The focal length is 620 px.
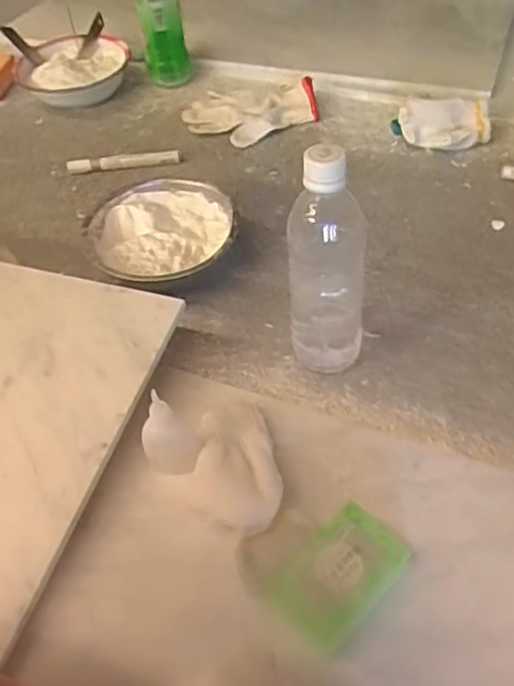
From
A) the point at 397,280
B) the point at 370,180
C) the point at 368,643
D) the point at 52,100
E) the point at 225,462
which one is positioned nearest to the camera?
the point at 368,643

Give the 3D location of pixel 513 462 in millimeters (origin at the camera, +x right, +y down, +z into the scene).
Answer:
(212, 99, 495)

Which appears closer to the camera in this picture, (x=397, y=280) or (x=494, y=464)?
(x=494, y=464)

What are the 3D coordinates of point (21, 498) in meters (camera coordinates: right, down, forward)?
(-0.180, 0.120, 0.474)

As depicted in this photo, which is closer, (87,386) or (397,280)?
(87,386)

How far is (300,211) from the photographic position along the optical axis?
0.488 m

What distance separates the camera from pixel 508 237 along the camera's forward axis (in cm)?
67.6

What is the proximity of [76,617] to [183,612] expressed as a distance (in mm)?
78

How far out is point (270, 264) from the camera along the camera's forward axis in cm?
67.8

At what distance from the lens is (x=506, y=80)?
0.873m

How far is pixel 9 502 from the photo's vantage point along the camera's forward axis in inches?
18.67

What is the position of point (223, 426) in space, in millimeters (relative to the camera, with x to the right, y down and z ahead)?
(-27, 69, 506)

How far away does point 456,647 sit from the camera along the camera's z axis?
0.394 metres

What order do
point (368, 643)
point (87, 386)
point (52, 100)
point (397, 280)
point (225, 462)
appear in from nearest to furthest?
1. point (368, 643)
2. point (225, 462)
3. point (87, 386)
4. point (397, 280)
5. point (52, 100)

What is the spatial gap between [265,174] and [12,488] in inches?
19.31

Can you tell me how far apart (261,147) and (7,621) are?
62.2 cm

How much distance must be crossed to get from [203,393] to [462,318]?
0.877 ft

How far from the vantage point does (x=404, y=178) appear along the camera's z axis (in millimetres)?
785

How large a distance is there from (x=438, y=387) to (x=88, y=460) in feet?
1.017

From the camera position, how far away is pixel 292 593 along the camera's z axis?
0.414 metres

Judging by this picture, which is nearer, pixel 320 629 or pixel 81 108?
pixel 320 629

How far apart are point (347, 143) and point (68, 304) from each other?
45.1 cm

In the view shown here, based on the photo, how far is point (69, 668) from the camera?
0.408 meters
